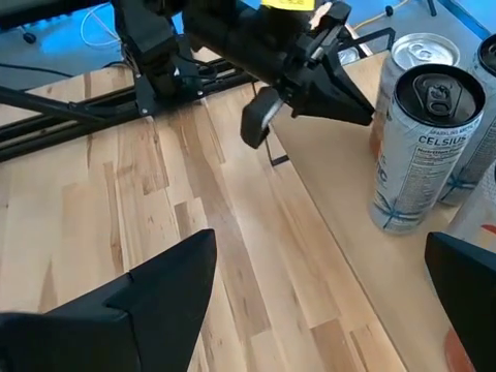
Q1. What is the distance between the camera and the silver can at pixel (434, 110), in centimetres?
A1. roughly 20.2 centimetres

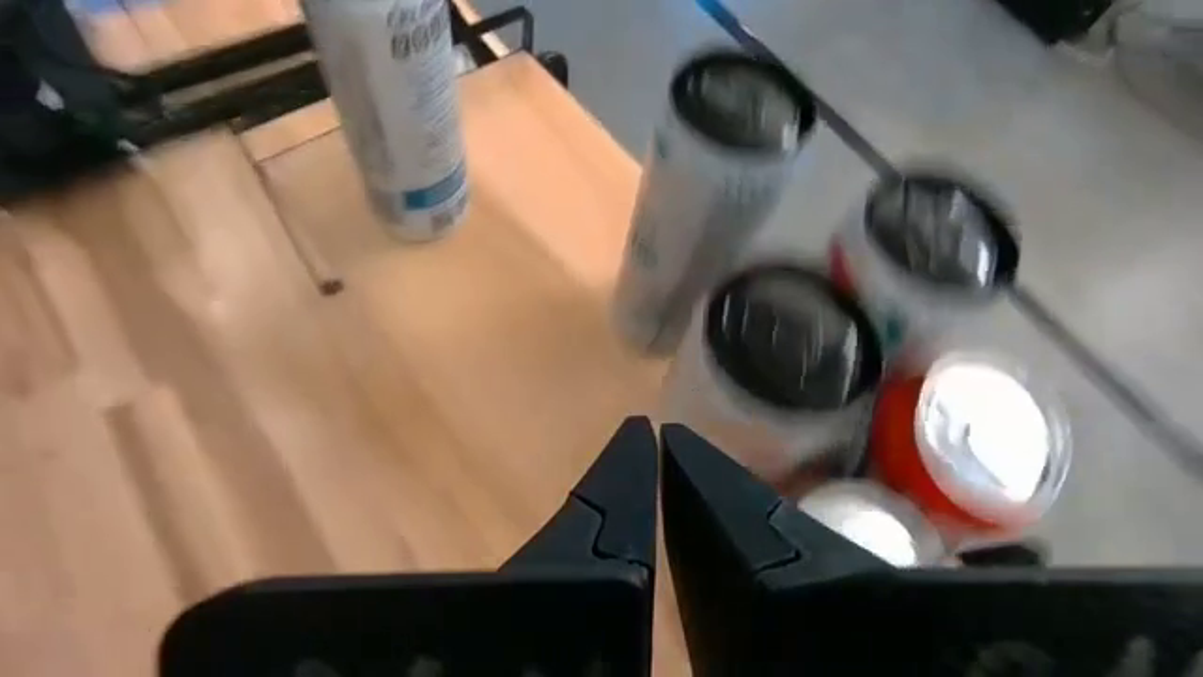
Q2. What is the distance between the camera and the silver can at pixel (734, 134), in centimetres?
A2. roughly 20.9 centimetres

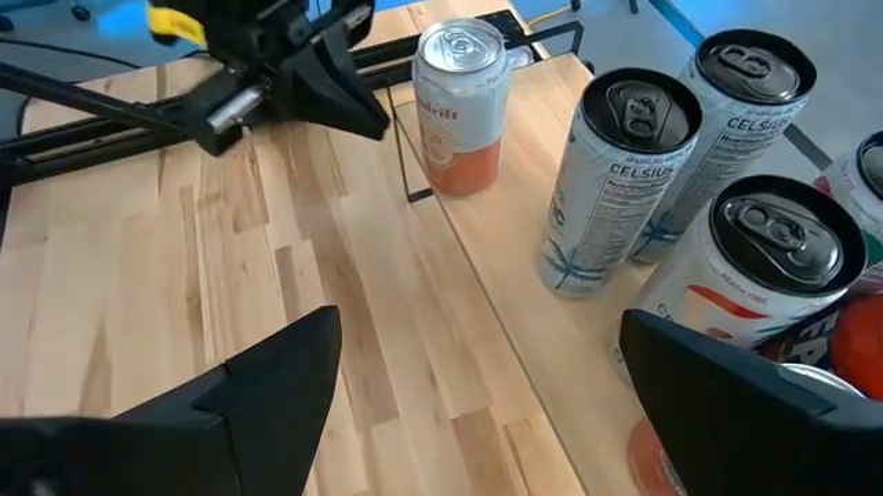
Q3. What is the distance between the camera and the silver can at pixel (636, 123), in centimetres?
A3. roughly 20.2 centimetres

